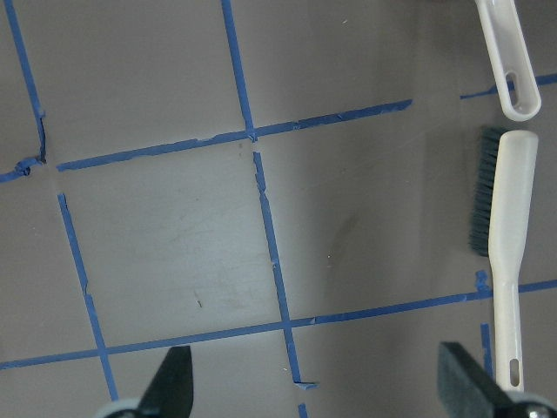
Is the brush handle at (517,151) on the gripper's right or left side?
Right!

Along the gripper's axis, how far is the brush handle at (517,151) ahead of the jaws? Round it.
The brush handle at (517,151) is 26cm ahead.

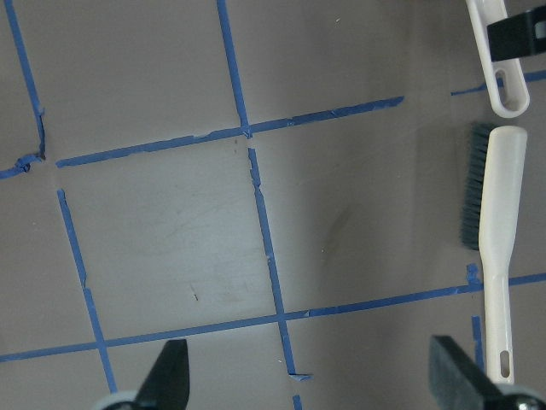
Is the brush handle at (507,144) on the gripper's right or left side?
Right!

Along the gripper's axis, how far is the brush handle at (507,144) ahead of the jaws? Round it.
The brush handle at (507,144) is 26cm ahead.

